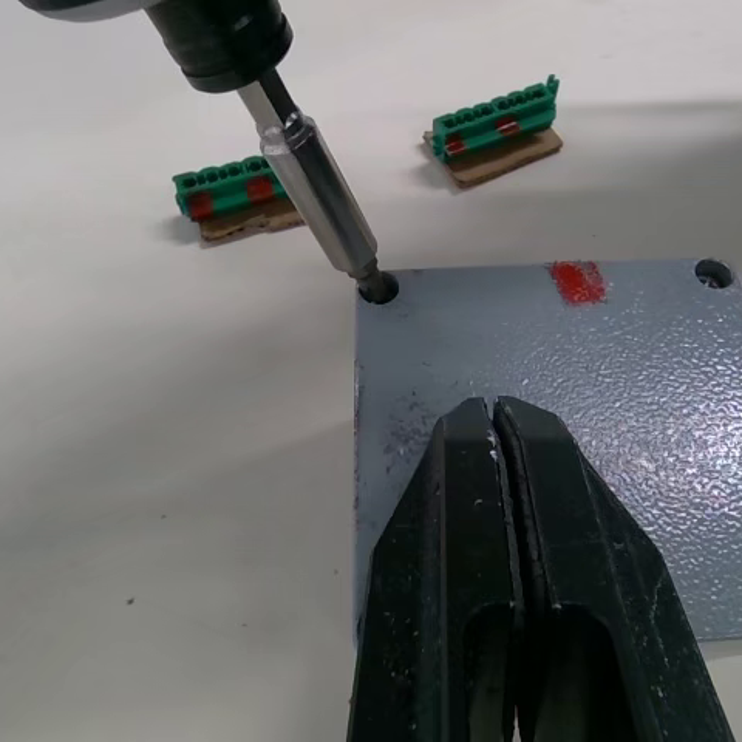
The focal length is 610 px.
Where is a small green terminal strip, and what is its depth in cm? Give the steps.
Pixel: (523, 112)
Edges: (432, 145), (555, 99)
Apparent size = √((555 − 432)² + (145 − 99)²) = 131 px
Real size ≈ 4.3 cm
Distance from the camera = focal length × real size / apparent size = 610 × 4.3 / 131 = 20.0 cm
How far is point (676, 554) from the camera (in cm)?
9.0
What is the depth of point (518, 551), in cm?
6.6
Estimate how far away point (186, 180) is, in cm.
17.4
